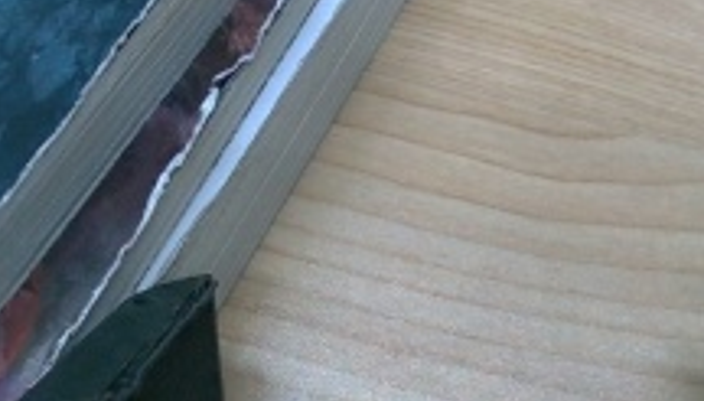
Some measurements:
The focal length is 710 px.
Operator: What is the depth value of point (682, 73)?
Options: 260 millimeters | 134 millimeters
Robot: 134 millimeters
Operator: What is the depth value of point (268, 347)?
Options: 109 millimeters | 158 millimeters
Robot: 109 millimeters
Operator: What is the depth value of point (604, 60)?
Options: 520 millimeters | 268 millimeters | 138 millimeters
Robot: 138 millimeters
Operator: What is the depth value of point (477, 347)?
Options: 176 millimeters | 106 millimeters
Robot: 106 millimeters
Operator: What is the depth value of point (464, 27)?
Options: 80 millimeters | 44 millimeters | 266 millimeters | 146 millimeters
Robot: 146 millimeters
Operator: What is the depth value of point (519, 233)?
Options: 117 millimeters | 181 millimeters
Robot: 117 millimeters
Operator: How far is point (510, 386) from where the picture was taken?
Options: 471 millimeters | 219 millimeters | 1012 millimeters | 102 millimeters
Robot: 102 millimeters
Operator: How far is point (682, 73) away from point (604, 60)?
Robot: 15 millimeters.
